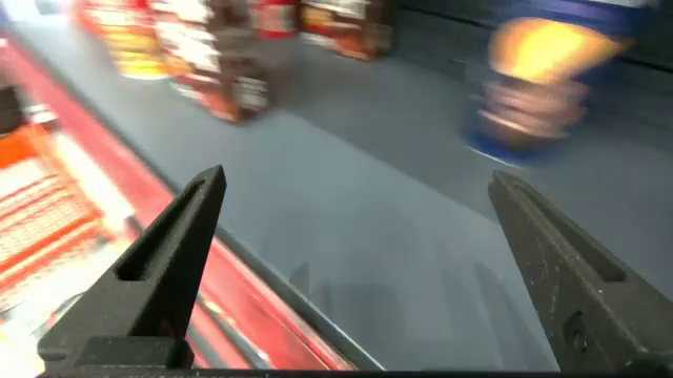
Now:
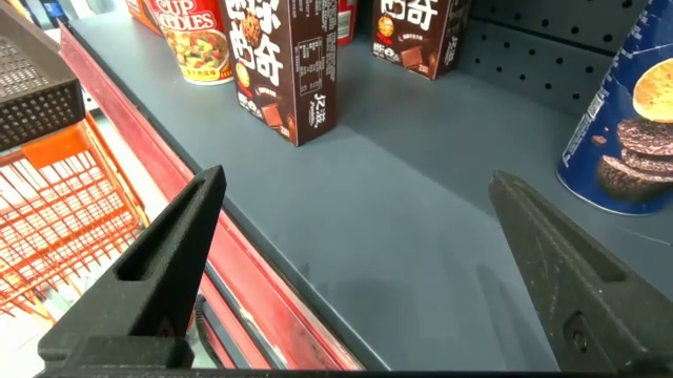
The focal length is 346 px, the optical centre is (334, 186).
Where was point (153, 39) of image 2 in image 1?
[96, 38]
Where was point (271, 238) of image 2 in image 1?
hidden
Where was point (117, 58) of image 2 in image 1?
[58, 56]
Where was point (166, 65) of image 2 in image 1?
[110, 61]
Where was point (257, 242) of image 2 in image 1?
hidden
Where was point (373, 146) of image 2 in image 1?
[310, 125]
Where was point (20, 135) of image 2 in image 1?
out of view
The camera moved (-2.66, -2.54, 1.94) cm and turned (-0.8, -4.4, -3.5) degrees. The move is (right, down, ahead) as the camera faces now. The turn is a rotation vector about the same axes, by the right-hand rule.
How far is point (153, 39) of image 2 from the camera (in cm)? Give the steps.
Same point in image 1: (96, 38)
Lens distortion: small
Without the rotation = (96, 38) rotated by (0.8, 4.4, 3.5) degrees = (141, 26)
Shift in y = 26 − 39 = -13 px
Pixels from centre = 26 − 186 = -160 px
Depth = (focal length × move down − pixels from centre × move ahead) ÷ shift = (346 × (-2.54) − (-160) × 1.94) ÷ (-13) = (-878.84 − (-310.4)) ÷ (-13) = -568.44 ÷ (-13) = 43.7 cm
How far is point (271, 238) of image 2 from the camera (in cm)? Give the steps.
Same point in image 1: hidden, so can't triangulate
Depth by eye ≈ 21.9 cm
